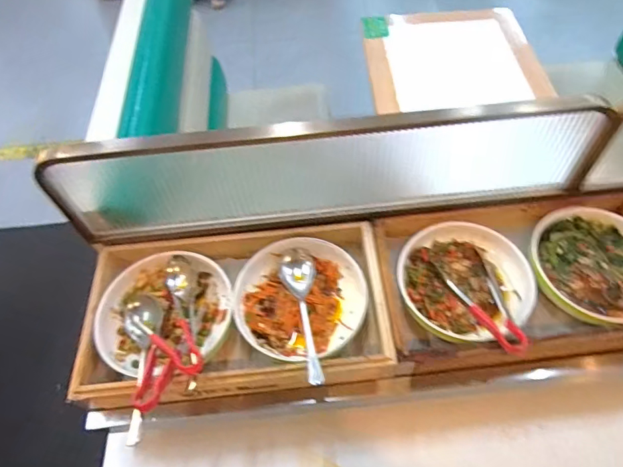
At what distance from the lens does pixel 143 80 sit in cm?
118.1

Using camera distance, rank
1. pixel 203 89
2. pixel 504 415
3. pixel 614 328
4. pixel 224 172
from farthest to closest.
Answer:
pixel 203 89 > pixel 224 172 > pixel 504 415 > pixel 614 328

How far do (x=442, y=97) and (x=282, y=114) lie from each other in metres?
0.73

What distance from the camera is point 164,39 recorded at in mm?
1372

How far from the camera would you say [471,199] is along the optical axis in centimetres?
94.1

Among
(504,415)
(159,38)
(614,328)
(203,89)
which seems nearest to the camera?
(614,328)

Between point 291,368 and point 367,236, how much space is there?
29.5 centimetres

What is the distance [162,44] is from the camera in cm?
134.2

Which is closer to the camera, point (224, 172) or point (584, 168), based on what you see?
point (584, 168)

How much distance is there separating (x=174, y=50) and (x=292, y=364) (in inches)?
43.82

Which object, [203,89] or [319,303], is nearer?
[319,303]

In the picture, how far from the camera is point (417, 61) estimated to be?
167.9cm

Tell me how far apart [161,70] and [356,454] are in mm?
1109

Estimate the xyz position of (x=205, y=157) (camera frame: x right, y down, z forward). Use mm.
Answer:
(-240, -172, 1033)

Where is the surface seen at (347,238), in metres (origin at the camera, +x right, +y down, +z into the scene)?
(0.074, 0.009, 0.931)

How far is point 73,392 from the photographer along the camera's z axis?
78.4 cm

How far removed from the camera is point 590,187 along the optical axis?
1.03 meters

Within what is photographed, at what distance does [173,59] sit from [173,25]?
0.14 m

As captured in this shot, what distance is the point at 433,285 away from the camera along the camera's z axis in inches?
35.27

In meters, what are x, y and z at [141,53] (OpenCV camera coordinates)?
(-0.457, -0.486, 1.224)

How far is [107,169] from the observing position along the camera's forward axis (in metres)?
0.88

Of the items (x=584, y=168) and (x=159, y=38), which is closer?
(x=584, y=168)

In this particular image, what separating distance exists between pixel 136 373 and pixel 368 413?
0.44 m
